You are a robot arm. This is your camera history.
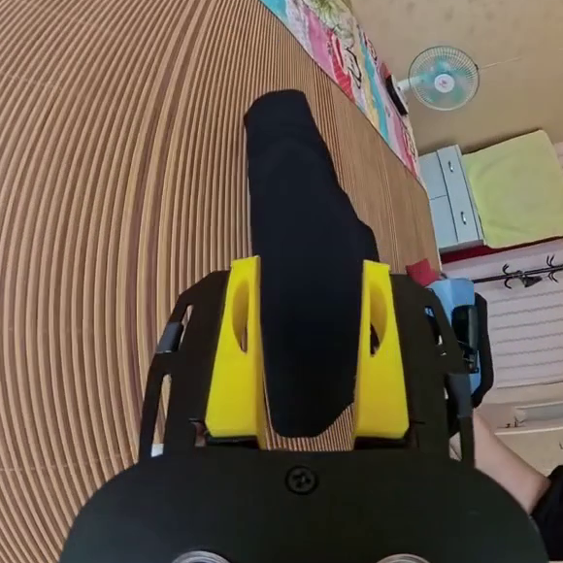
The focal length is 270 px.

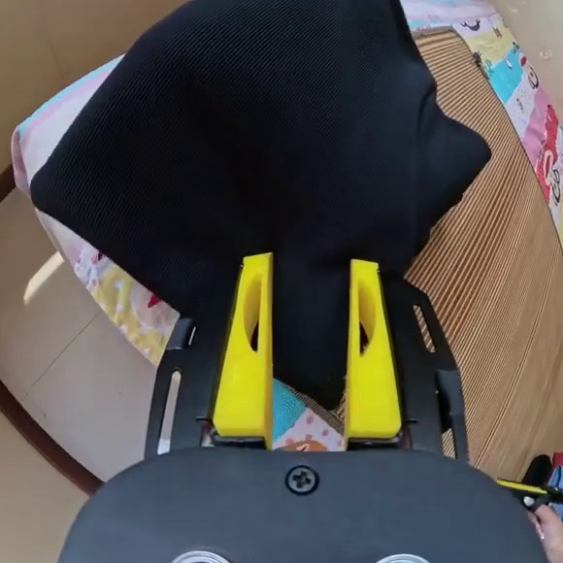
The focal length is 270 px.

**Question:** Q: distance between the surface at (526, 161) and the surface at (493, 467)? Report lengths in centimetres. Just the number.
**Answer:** 62.7

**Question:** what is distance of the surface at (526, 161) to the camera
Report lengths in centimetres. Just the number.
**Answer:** 40.0

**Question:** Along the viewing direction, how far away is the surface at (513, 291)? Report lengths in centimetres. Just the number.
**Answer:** 34.1

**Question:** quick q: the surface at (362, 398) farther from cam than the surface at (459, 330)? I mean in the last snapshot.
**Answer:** nope

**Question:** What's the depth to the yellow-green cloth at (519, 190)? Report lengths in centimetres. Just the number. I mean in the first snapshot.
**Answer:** 130.8

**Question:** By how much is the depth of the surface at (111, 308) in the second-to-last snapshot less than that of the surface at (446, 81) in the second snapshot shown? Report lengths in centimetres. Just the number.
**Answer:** 16.5

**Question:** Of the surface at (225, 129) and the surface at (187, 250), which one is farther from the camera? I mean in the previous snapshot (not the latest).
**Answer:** surface at (225, 129)

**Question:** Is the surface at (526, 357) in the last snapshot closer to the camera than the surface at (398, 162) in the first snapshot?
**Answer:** yep

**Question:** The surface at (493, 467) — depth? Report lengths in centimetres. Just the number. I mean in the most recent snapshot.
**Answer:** 32.0

